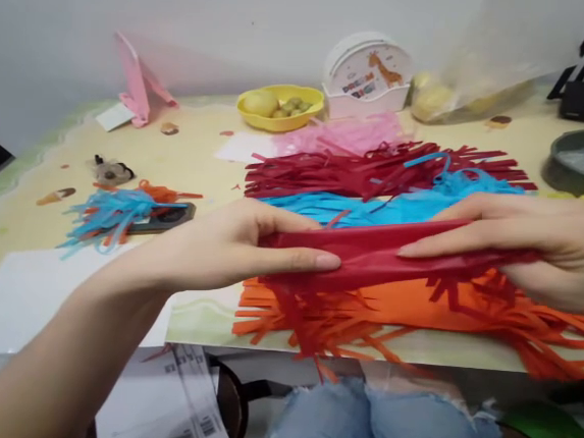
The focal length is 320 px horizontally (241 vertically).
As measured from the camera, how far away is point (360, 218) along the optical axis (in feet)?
1.586

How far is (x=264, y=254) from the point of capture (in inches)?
7.00

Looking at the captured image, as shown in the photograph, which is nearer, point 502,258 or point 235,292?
point 502,258

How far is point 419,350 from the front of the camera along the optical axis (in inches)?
13.58

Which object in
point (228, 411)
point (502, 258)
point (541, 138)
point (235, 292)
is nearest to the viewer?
point (502, 258)

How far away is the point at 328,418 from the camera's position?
43.3cm

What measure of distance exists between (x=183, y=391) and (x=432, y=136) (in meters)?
0.827

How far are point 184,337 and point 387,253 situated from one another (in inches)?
12.62

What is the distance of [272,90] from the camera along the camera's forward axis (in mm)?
738

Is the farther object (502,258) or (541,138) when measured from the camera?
(541,138)

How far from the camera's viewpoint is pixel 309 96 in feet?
2.505

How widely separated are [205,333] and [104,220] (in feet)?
0.997

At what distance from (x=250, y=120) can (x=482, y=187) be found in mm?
491

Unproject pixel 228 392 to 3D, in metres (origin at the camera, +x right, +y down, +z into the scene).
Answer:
(-0.123, 0.451, 0.579)

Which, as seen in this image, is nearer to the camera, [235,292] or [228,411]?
[235,292]

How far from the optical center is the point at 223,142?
0.731 m

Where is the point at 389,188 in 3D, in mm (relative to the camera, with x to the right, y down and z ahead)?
(160, -65, 547)

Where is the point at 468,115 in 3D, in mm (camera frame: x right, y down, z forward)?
(346, -266, 683)

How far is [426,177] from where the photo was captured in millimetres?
567

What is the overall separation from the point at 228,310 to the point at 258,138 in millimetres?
477

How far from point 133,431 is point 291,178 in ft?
2.196

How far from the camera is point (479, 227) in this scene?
0.527 ft

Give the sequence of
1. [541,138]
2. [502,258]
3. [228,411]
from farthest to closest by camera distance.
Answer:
[541,138], [228,411], [502,258]
